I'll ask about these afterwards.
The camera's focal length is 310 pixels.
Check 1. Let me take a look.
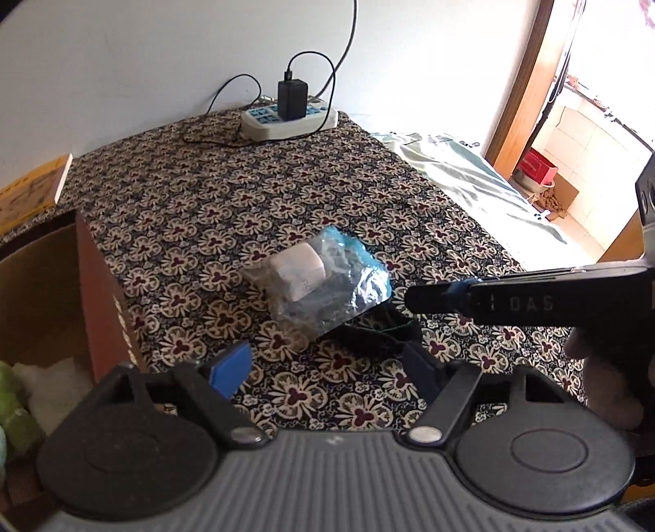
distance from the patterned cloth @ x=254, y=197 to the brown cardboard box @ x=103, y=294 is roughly 24 cm
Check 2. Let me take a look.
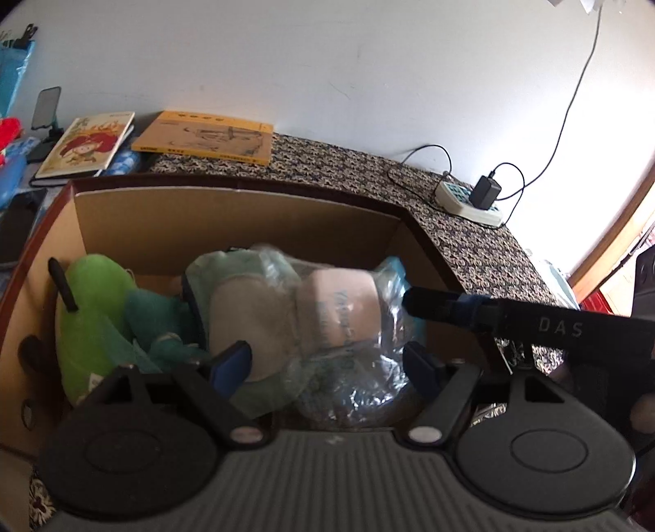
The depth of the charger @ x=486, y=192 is 56 cm.
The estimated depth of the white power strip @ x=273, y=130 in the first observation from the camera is 46 cm.
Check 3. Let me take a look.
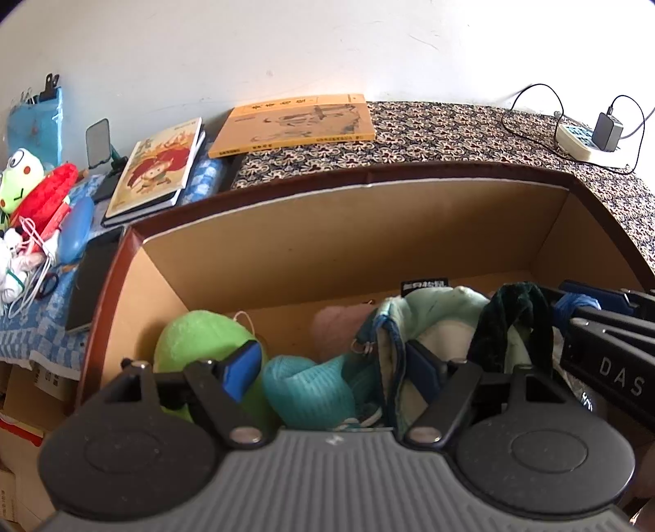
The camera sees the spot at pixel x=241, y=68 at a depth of 46 cm.
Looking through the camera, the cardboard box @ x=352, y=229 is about 21 cm away.
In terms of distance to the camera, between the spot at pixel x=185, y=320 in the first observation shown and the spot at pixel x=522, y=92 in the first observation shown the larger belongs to the spot at pixel x=522, y=92 in the first observation shown.
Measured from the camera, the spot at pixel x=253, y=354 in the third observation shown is 13 cm away.
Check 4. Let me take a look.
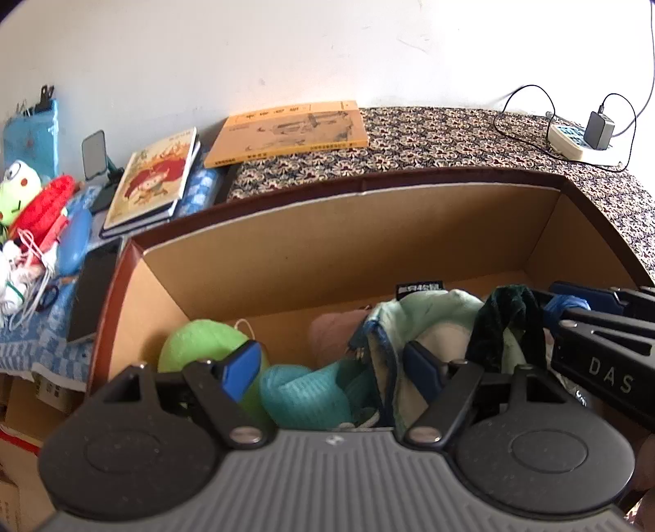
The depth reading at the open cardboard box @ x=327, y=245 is 21 cm.
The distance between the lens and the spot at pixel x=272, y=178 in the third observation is 37 cm.
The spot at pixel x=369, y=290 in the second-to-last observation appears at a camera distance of 25 cm.
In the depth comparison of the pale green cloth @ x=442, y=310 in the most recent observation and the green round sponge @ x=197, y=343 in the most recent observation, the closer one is the pale green cloth.
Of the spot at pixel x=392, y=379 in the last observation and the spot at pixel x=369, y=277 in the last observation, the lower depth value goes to the spot at pixel x=392, y=379 in the last observation.
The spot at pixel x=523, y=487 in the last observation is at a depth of 4 cm.
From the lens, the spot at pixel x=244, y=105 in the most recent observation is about 52 cm away.
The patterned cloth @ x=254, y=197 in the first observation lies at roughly 38 cm from the camera.
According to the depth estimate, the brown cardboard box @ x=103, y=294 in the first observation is 18 cm from the camera.
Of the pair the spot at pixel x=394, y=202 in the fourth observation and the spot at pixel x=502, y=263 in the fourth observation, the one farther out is the spot at pixel x=502, y=263 in the fourth observation.
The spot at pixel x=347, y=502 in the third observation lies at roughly 4 cm from the camera.
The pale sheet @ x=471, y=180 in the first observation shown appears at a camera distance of 73 cm.
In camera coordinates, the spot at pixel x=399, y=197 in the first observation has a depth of 42 cm.
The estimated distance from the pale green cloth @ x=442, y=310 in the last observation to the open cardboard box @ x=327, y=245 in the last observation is 11 cm.
